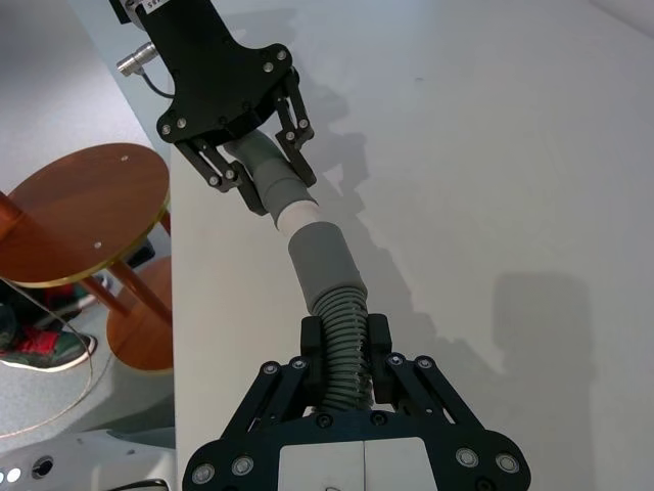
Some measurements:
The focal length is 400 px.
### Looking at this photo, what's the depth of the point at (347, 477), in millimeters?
97 mm

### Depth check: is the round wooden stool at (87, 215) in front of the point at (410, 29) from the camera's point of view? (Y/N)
N

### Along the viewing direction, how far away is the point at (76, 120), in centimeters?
215.1 cm

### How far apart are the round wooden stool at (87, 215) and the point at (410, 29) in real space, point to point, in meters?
0.774 m

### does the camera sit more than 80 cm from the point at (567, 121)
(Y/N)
N

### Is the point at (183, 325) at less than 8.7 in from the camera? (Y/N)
N

